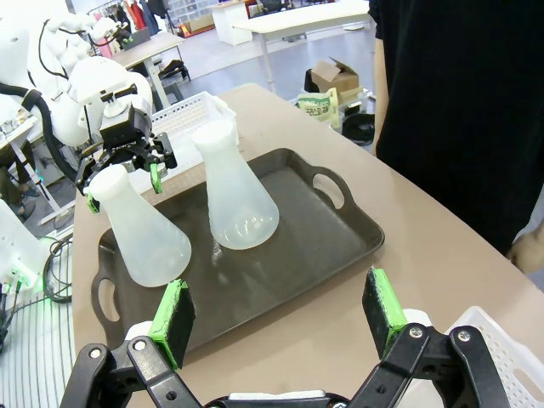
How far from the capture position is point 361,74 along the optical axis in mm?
2962

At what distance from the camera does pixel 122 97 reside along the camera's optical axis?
1.337ft

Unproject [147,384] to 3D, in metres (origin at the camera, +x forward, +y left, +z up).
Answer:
(0.070, 0.034, -0.047)

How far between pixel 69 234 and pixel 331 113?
173.7cm

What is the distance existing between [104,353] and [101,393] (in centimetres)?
1.3

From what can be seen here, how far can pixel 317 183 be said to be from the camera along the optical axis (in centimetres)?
51.3

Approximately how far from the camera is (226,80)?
138.29 inches

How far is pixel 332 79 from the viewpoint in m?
2.055

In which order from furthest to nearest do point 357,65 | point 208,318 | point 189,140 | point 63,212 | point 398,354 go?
1. point 357,65
2. point 63,212
3. point 189,140
4. point 208,318
5. point 398,354

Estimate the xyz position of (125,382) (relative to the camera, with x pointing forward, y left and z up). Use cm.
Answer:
(8.3, 4.9, -5.6)

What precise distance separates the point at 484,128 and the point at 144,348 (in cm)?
45.3

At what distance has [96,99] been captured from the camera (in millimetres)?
390

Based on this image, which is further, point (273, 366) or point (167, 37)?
point (167, 37)

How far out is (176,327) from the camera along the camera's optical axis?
0.353ft

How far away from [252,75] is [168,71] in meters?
1.263

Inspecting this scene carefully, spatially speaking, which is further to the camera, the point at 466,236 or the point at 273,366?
the point at 466,236

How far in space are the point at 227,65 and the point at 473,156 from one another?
13.683ft

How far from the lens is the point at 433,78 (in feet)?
1.239

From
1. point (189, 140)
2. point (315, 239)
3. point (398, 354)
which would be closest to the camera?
point (398, 354)

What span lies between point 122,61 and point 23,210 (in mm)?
1819

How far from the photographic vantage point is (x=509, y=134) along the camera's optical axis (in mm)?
323

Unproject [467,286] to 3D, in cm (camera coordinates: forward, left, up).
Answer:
(33.0, -24.7, -9.6)

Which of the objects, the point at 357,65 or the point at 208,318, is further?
the point at 357,65
